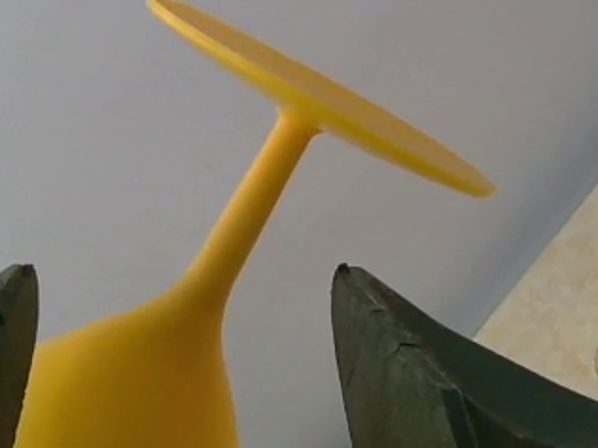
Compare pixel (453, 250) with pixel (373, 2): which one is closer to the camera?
Pixel (373, 2)
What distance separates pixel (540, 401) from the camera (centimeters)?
8.2cm
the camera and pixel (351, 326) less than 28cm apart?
Yes
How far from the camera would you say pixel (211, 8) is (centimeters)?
72.1cm
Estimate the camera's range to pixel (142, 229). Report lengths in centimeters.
79.0cm
